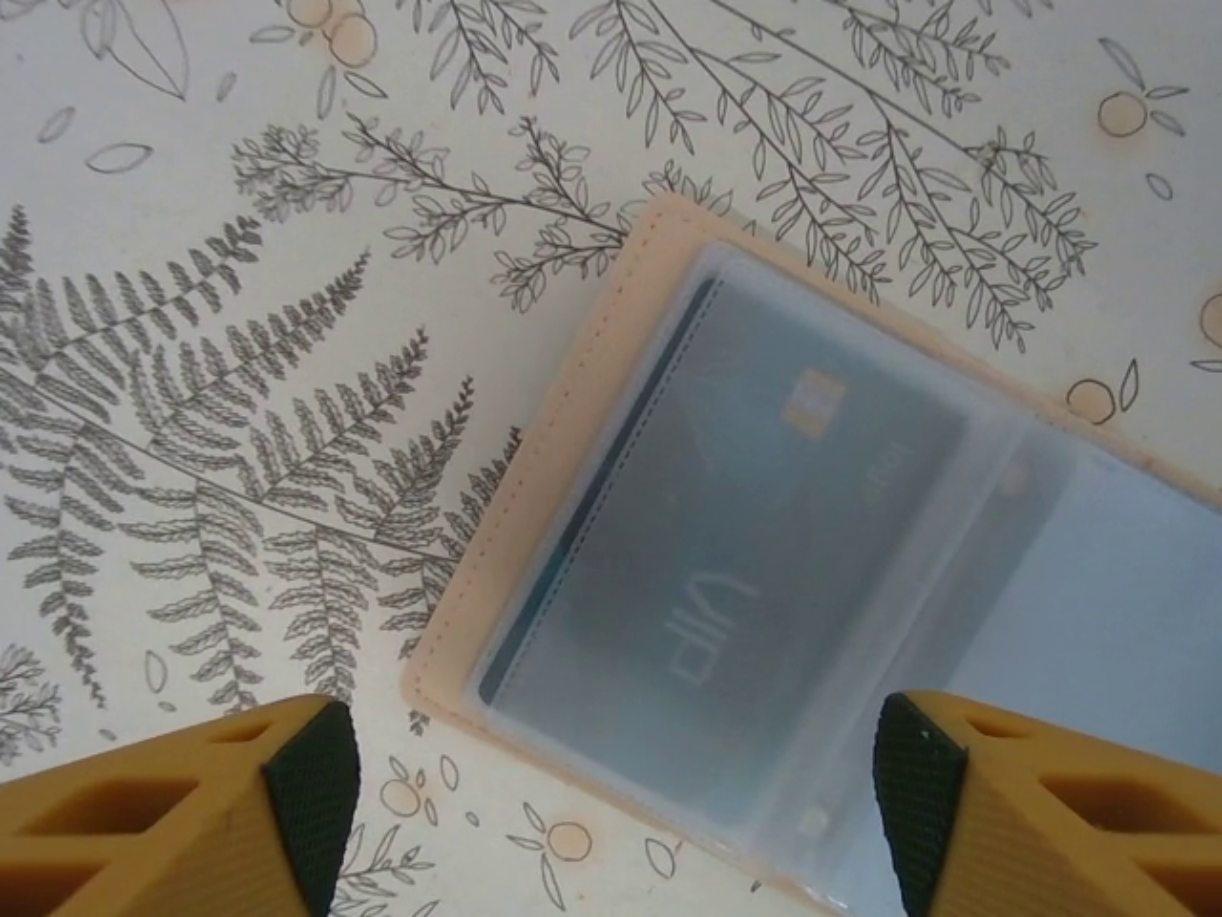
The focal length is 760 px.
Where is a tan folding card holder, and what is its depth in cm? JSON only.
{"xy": [978, 545], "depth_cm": 13.9}
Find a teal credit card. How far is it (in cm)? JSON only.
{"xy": [770, 467], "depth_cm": 14.0}
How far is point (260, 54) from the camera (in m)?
0.141
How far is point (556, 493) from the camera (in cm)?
14.2
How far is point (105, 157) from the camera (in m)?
0.143
